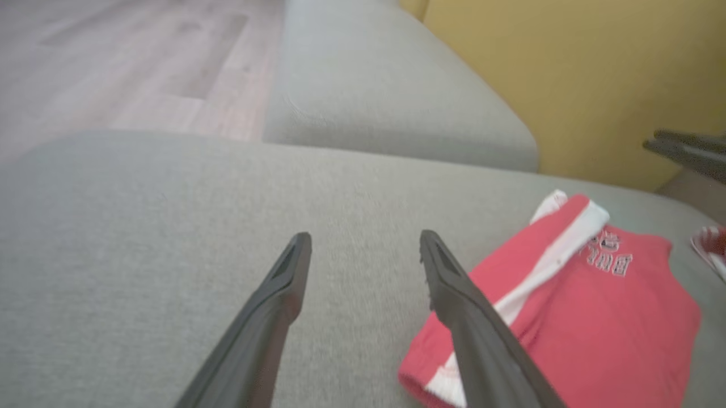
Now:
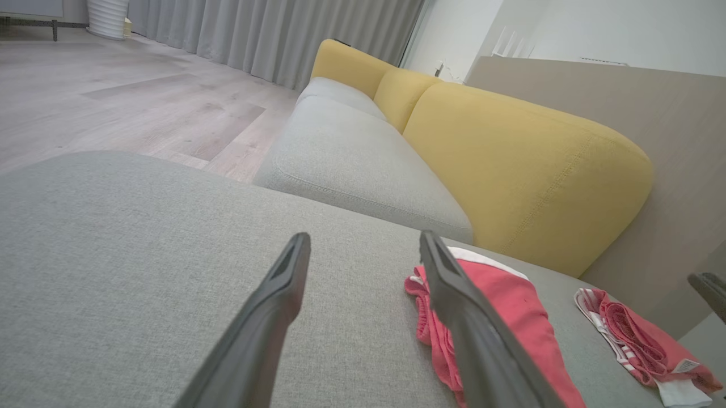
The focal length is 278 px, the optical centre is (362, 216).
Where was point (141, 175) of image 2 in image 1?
[122, 172]
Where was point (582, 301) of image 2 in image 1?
[698, 240]
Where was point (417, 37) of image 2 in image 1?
out of view
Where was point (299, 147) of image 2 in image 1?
[312, 71]
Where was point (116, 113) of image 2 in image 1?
[84, 59]
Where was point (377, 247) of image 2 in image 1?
[463, 220]
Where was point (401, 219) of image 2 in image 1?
[456, 151]
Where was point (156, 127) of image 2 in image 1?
[133, 67]
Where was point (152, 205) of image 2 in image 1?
[151, 228]
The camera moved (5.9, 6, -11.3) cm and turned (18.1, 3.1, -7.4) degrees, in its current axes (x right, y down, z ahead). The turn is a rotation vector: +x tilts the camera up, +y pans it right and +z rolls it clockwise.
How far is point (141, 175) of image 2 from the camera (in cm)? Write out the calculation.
Same point in image 1: (122, 172)
Lens distortion: too large to triangulate
Depth: about 34.2 cm
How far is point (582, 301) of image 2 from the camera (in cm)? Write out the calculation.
Same point in image 1: (698, 240)
Lens distortion: too large to triangulate
Depth: about 44.4 cm
